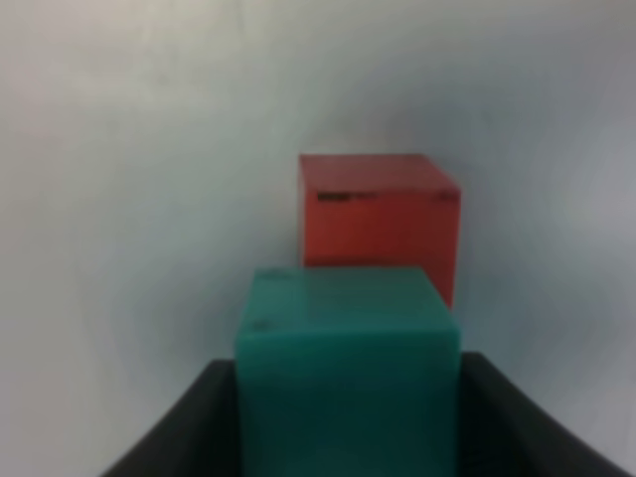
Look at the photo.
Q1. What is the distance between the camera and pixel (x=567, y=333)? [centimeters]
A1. 21.7 centimeters

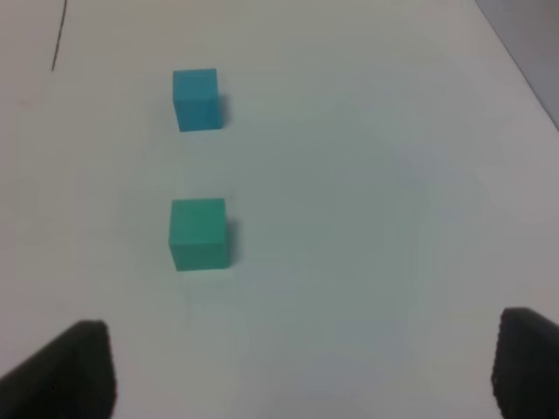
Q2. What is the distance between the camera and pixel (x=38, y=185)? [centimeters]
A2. 46.2 centimeters

